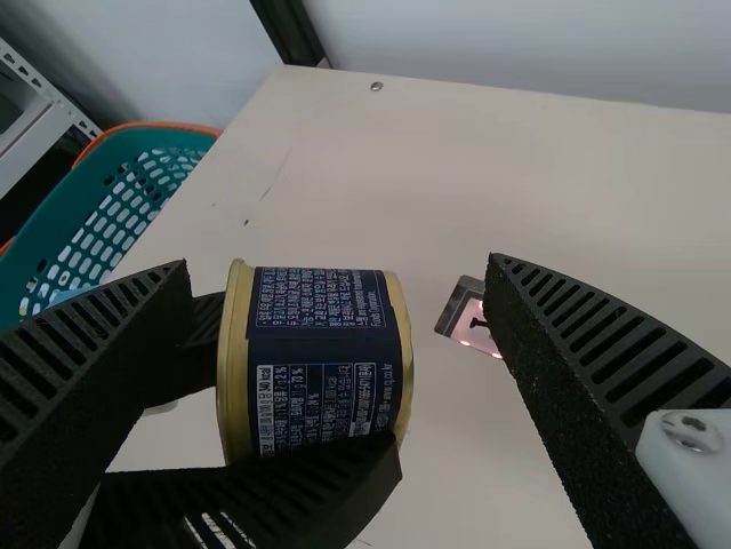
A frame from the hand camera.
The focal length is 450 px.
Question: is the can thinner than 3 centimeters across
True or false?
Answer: false

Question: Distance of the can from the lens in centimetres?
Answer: 11.9 centimeters

